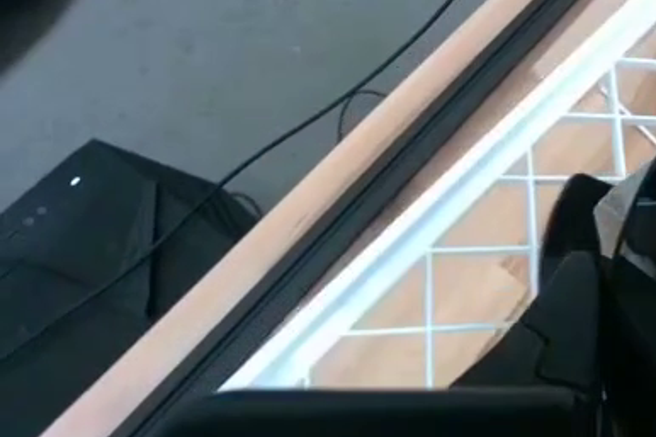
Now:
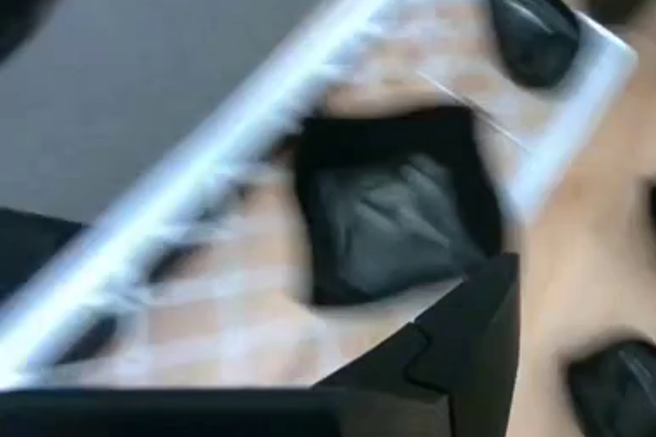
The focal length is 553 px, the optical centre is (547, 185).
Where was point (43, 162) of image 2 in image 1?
[143, 85]
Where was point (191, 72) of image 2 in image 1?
[293, 12]
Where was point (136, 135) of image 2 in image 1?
[233, 70]
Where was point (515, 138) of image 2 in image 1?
out of view
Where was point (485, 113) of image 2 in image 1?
out of view
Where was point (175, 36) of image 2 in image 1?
out of view
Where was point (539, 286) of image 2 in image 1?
out of view
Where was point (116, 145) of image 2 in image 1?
[212, 78]
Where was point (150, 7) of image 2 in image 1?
out of view
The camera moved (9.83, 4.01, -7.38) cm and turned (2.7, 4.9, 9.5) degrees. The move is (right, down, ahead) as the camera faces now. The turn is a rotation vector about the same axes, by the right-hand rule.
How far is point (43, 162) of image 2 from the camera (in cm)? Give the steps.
Same point in image 1: (143, 85)
Lens distortion: too large to triangulate
Depth by eye: about 110.1 cm
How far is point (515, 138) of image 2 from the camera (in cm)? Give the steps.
Same point in image 1: out of view, so can't triangulate
Depth by eye: about 29.3 cm
